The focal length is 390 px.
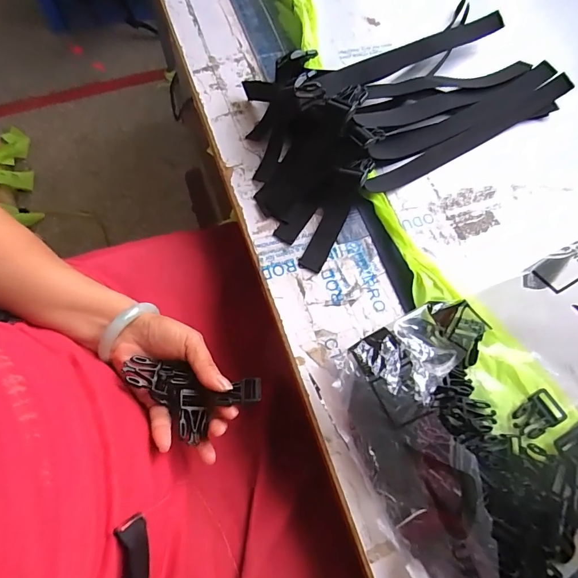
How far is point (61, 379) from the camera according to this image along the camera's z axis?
29.9cm

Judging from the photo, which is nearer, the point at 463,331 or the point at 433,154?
the point at 463,331

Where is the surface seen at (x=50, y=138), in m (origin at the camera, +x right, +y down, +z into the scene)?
(-0.821, -0.519, 1.299)

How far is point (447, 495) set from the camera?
32.4 centimetres

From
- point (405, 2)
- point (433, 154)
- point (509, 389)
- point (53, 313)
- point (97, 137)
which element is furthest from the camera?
point (97, 137)

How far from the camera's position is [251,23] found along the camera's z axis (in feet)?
1.709

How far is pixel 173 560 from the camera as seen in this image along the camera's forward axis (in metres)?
0.317

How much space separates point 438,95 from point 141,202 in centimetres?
106.2

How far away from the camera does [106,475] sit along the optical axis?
284 mm

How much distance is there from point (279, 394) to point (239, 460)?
0.270 ft

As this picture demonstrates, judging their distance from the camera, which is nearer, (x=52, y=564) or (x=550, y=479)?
(x=52, y=564)

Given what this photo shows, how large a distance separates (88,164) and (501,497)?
1.425m

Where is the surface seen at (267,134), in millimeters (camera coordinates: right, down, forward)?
(-25, -178, 445)

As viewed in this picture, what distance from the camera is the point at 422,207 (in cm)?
44.6

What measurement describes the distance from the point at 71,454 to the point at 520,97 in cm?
60.7

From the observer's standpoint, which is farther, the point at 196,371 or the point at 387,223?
the point at 387,223

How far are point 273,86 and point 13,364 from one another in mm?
367

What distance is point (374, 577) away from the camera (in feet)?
1.074

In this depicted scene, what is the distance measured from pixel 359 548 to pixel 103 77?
1.671m

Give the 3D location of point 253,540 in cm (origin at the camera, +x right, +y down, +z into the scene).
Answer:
(-3.4, 23.1, 36.7)

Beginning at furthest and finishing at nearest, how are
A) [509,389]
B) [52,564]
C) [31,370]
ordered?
1. [509,389]
2. [31,370]
3. [52,564]

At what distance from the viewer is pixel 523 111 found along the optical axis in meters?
0.497

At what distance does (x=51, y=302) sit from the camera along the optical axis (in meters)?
0.341
